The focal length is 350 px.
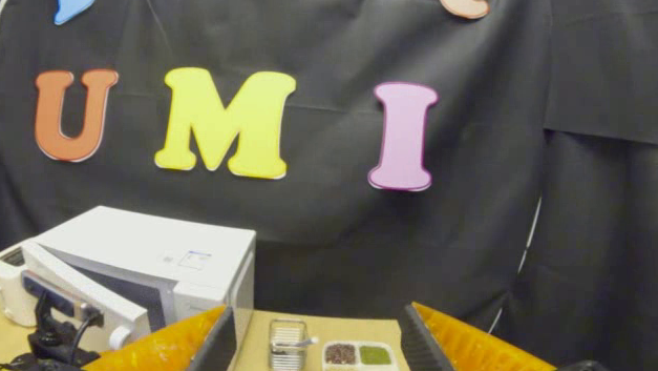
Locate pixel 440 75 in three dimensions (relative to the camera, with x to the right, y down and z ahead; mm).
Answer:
(299, -330, 810)

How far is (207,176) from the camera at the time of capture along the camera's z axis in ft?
2.789

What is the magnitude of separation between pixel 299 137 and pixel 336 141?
0.096 meters

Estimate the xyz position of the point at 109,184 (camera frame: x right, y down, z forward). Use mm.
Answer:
(-612, -1, 790)

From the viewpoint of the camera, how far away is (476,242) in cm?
91.3

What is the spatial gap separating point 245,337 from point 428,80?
0.850 metres

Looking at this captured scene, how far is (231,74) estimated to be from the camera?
0.807 meters

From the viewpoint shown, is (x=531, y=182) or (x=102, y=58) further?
(x=531, y=182)

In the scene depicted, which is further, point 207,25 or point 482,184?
point 482,184

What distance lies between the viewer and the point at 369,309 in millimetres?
949

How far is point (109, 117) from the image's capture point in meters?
0.747

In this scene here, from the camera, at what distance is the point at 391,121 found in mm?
841

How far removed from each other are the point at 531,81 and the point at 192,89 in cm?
96.4

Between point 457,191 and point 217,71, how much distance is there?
0.749m

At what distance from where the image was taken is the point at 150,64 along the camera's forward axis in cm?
76.2

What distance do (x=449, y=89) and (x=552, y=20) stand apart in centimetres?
47.6

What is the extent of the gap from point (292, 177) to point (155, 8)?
68.2cm

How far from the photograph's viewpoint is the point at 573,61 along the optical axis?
2.216 ft

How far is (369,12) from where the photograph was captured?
0.789 metres

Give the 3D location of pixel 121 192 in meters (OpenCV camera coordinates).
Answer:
(-0.578, 0.025, 0.801)
